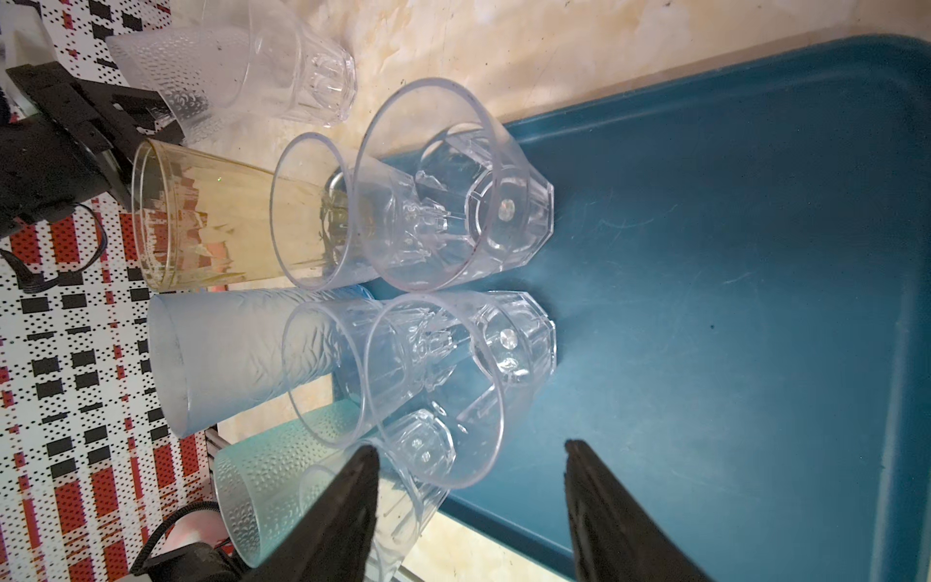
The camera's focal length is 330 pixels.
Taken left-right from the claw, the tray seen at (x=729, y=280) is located 0.125m right.
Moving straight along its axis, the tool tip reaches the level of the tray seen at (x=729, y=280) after 0.081m.
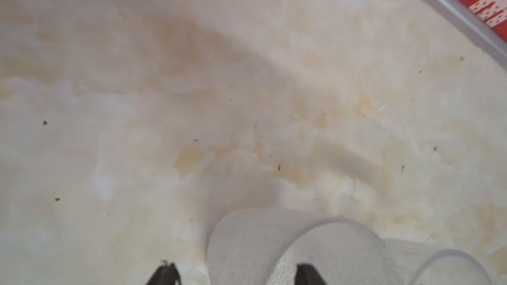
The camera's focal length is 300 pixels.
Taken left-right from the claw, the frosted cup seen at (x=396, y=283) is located 0.074m right.
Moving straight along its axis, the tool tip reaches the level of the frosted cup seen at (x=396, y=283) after 0.026m.
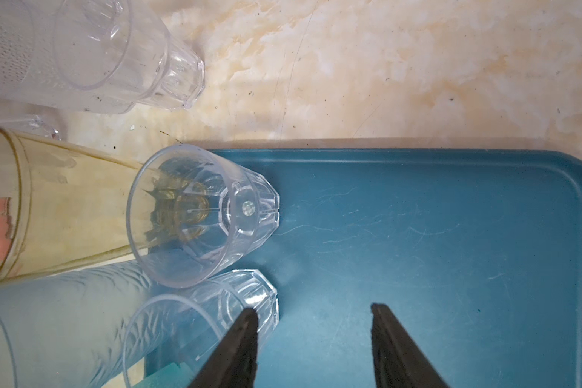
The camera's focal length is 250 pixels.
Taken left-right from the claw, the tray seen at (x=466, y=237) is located 0.119m right.
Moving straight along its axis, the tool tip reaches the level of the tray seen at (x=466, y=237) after 0.098m.
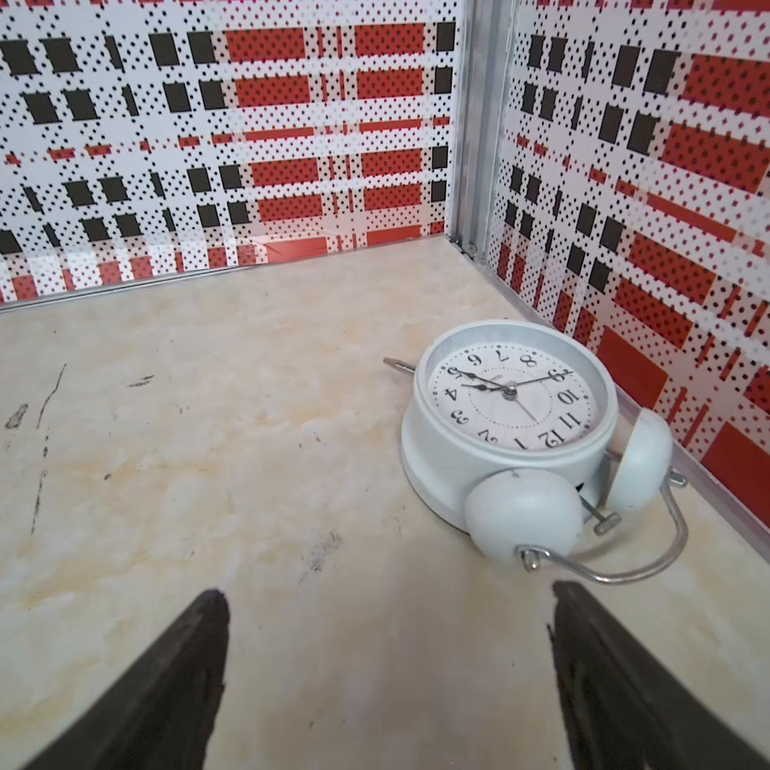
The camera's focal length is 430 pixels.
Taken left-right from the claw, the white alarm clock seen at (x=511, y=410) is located 0.065m right.
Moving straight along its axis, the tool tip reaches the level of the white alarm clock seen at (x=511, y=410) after 0.134m.
